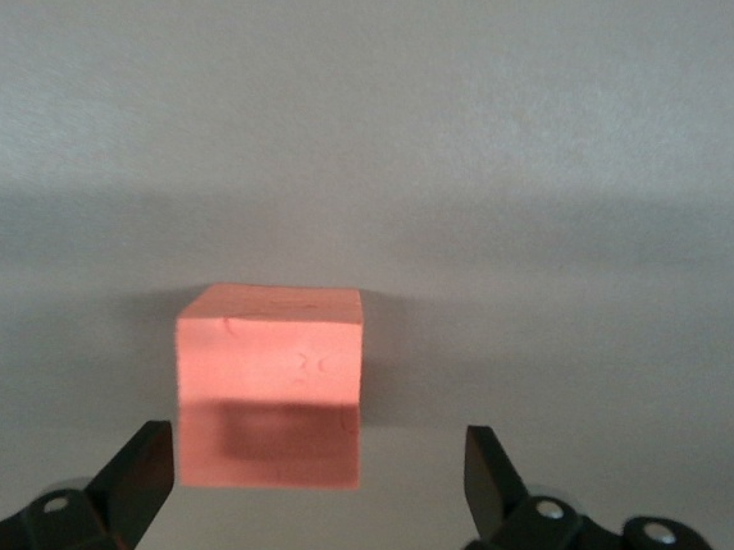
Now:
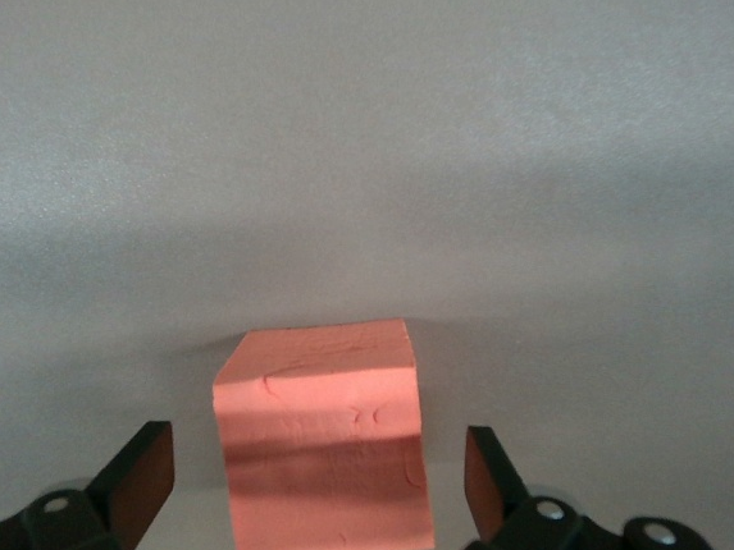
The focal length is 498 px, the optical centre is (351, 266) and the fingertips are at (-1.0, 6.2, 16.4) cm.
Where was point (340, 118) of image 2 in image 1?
[325, 97]
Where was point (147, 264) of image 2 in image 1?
[127, 208]
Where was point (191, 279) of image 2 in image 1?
[167, 227]
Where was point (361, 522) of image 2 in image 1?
[296, 459]
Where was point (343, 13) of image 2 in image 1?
[342, 1]
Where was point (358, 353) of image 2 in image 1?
[312, 310]
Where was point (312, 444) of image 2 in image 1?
[260, 382]
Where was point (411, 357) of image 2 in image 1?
[360, 317]
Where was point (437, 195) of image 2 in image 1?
[405, 181]
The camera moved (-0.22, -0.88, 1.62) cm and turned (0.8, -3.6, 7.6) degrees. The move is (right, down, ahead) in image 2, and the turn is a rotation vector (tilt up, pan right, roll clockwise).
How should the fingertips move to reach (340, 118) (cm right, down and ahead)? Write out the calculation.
In image 1: (325, 97)
Lens distortion: small
Corrected for the turn = (325, 97) rotated by (-0.8, 3.6, -7.6) degrees = (335, 108)
Shift in y = 108 - 118 = -10 px
Pixels from centre = 108 - 266 = -158 px
Depth = (focal length · move down - pixels from centre · move ahead) / shift = (498 · (-0.88) - (-158) · 1.62) / (-10) = (-438.24 - (-255.96)) / (-10) = -182.28 / (-10) = 18.2 cm
Right of the camera = (x - centre x) · depth / focal length = (340 - 351) · 18.2 / 498 = -0.4 cm
Down from the camera = (y - centre y) · depth / focal length = (118 - 266) · 18.2 / 498 = -5.4 cm
From the fingertips = (right, down, depth) - fingertips = (-0.4, -5.4, 18.2) - (-1.0, 6.2, 16.4) = (0.6, -11.6, 1.8) cm
Between the fingers? no
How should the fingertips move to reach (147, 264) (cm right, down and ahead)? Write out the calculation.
In image 1: (127, 208)
Lens distortion: small
Corrected for the turn = (127, 208) rotated by (-0.8, 3.6, -7.6) degrees = (159, 244)
Shift in y = 244 - 264 = -20 px
Pixels from centre = 244 - 266 = -22 px
Depth = (focal length · move down - pixels from centre · move ahead) / shift = (498 · (-0.88) - (-22) · 1.62) / (-20) = (-438.24 - (-35.64)) / (-20) = -402.6 / (-20) = 20.1 cm
Right of the camera = (x - centre x) · depth / focal length = (147 - 351) · 20.1 / 498 = -8.2 cm
Down from the camera = (y - centre y) · depth / focal length = (264 - 266) · 20.1 / 498 = -0.1 cm
From the fingertips = (right, down, depth) - fingertips = (-8.2, -0.1, 20.1) - (-1.0, 6.2, 16.4) = (-7.2, -6.3, 3.7) cm
Between the fingers? no
